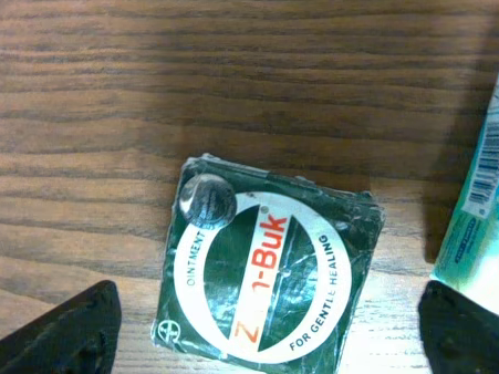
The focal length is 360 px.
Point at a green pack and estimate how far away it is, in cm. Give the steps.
Location: (271, 236)
Edges: (166, 246), (359, 292)
Size in pixels = √((359 - 166)² + (292 - 246)²) = 198 px
True size ≈ 6.2 cm
Distance from the camera = focal length × true size / size in pixels = 360 × 6.2 / 198 = 11.3 cm
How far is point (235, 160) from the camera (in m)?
0.130
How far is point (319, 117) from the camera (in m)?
0.126
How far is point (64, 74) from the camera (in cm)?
13.1
